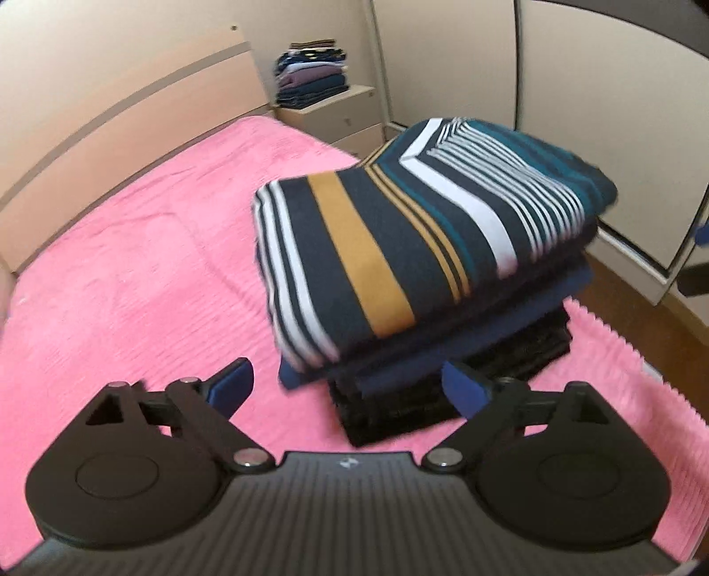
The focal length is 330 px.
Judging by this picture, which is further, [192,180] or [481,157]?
[192,180]

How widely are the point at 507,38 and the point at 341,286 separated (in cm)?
140.2

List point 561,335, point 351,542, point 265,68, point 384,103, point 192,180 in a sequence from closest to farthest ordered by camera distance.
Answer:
point 351,542 → point 561,335 → point 192,180 → point 265,68 → point 384,103

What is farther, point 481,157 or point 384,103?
point 384,103

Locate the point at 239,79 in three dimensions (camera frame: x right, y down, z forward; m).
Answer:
(-0.555, -1.032, 1.297)

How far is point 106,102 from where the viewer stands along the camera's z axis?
96.8 cm

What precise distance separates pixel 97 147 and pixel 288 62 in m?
1.007

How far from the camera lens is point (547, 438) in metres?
0.061

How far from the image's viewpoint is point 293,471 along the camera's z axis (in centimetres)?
5.8

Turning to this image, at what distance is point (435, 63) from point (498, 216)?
159.9 centimetres

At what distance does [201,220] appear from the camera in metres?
0.832

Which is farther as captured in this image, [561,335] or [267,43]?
[267,43]

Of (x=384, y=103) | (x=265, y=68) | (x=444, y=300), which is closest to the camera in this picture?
(x=444, y=300)

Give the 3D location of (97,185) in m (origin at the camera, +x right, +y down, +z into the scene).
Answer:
(-1.189, -0.492, 1.131)

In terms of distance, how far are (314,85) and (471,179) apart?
1.479 m

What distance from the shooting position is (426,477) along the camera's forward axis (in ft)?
0.185

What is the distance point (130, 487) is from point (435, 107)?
1.931m

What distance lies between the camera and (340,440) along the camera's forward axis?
427mm

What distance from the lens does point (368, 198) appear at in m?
0.331

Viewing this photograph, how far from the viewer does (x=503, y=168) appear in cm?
29.4

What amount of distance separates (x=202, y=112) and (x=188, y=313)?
1.184 meters

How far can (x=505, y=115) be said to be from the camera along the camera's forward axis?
1.239 meters

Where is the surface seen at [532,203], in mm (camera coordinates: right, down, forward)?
(160, -78, 256)
